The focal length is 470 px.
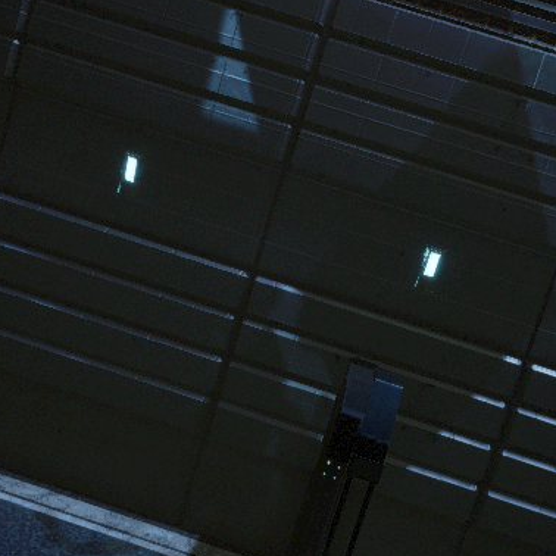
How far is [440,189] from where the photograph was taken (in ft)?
30.1

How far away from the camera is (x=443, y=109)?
911 cm

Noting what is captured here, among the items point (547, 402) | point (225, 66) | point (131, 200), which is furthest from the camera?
point (131, 200)

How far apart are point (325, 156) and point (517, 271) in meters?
4.59

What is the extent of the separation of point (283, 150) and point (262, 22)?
2.56 meters

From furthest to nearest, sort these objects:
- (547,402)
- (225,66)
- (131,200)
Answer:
1. (131,200)
2. (225,66)
3. (547,402)

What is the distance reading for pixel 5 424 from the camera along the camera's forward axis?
37.6ft

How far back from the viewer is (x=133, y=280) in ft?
35.3

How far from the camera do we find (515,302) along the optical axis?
9.13m

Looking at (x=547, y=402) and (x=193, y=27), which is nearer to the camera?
(x=547, y=402)

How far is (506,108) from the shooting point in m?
8.86

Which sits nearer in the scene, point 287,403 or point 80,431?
point 287,403

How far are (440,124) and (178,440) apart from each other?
8715 millimetres

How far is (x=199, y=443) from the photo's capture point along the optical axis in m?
10.6

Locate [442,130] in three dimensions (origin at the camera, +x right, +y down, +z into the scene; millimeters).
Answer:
(3315, -2954, 9123)

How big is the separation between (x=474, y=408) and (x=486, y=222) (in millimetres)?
3820

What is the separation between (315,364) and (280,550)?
14.2 feet

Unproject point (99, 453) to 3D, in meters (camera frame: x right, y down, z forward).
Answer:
(-3.86, 3.93, 11.06)

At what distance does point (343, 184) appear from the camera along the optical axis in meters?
9.63

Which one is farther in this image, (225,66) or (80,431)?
(80,431)

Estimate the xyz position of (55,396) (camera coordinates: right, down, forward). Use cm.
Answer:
(-482, 265, 1121)

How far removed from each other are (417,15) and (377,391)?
7.71 metres

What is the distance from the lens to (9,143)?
36.7 feet
